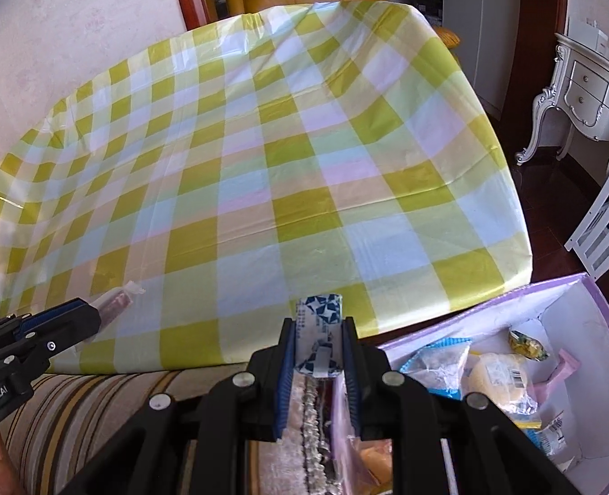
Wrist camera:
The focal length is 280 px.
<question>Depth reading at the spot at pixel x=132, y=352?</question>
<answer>Maybe 19.3 cm.</answer>
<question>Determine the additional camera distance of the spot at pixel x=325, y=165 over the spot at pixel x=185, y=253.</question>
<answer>By about 4.2 cm.</answer>
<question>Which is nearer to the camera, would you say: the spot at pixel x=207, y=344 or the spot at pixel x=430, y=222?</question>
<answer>The spot at pixel x=207, y=344, it seems.</answer>
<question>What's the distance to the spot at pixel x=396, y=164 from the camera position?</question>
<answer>Maybe 27.2 cm.</answer>
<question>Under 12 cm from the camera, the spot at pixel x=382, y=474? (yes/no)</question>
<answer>no</answer>
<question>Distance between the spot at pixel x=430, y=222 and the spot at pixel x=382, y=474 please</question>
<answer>About 23.4 cm apart.</answer>
